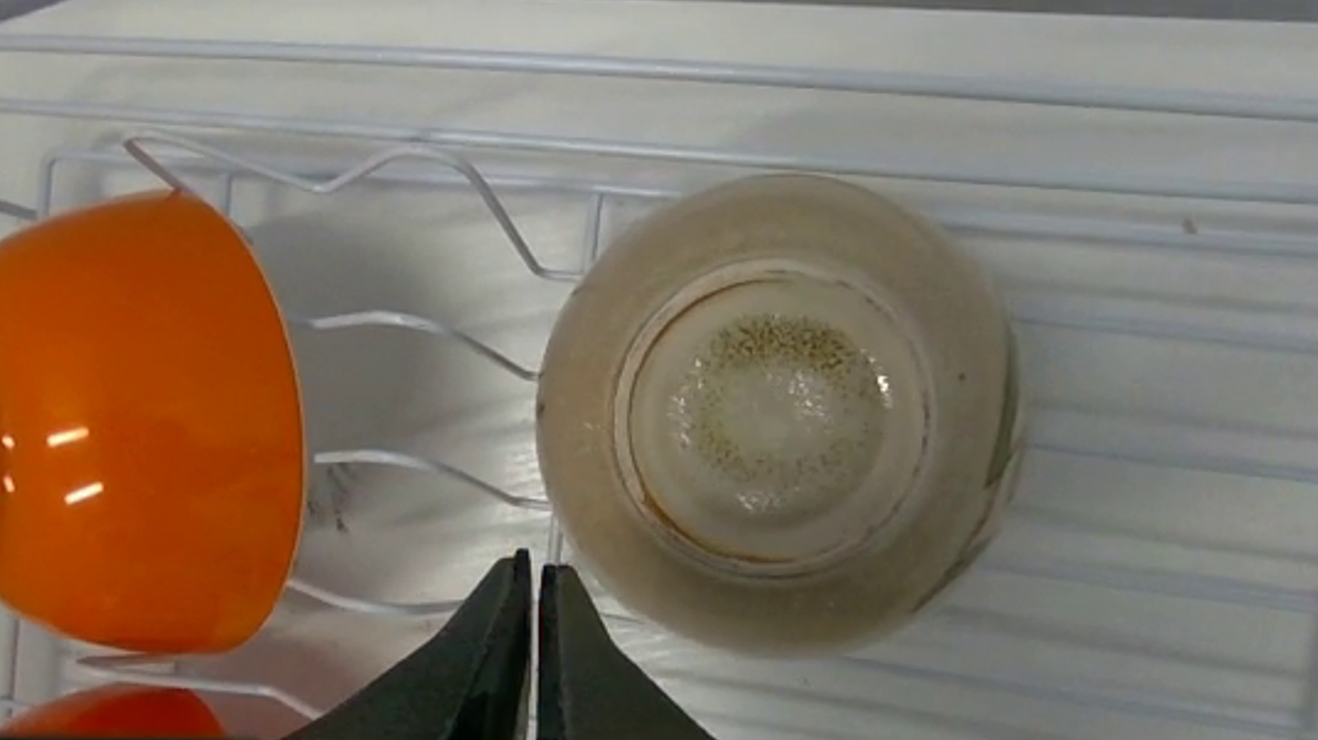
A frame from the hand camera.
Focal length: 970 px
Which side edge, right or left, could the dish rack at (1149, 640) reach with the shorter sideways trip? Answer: Right
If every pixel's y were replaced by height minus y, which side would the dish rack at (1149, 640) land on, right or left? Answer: Right
